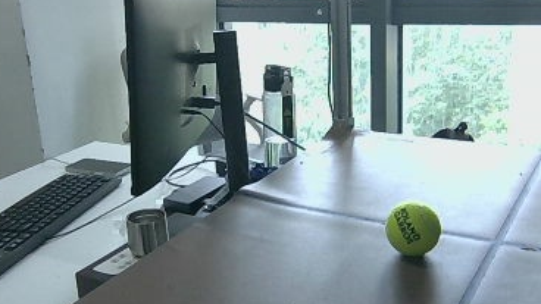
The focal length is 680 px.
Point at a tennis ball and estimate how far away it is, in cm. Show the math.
Position in the image: (412, 228)
Edges: (393, 208), (432, 247)
Size in pixels = √((432 - 393)² + (247 - 208)²) = 55 px
Real size ≈ 6.5 cm
Distance = focal length × real size / size in pixels = 680 × 6.5 / 55 = 80.4 cm
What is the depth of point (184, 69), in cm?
117.9
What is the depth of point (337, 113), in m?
1.373
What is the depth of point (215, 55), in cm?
124.5
